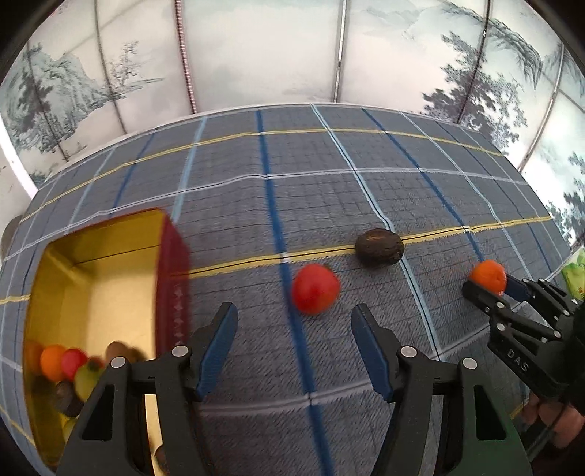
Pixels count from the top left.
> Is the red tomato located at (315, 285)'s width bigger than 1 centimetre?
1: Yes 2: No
1
